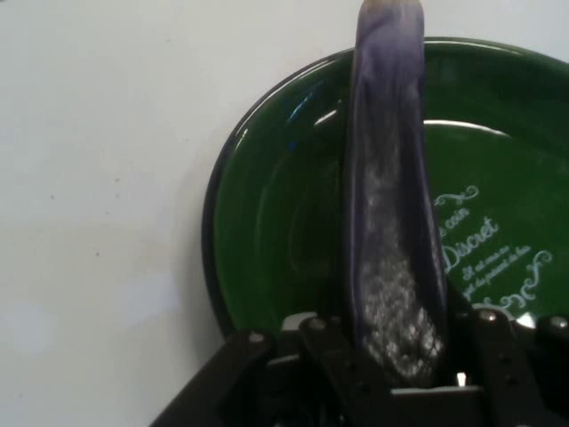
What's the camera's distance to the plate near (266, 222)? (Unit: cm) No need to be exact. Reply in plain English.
The plate near (266, 222) lies at roughly 24 centimetres from the camera.
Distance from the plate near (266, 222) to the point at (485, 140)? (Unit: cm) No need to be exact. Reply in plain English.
A string stretched from the point at (485, 140) to the plate near (266, 222) would measure 12 centimetres.
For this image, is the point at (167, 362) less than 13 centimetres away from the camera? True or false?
False.
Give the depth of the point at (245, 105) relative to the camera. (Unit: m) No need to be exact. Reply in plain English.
The camera sees the point at (245, 105) at a depth of 0.29 metres.
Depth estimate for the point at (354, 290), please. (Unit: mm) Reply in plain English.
Relative to the camera, the point at (354, 290) sits at a depth of 156 millimetres.
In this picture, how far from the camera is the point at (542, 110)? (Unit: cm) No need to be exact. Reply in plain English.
In this image, the depth of the point at (542, 110) is roughly 27 centimetres.
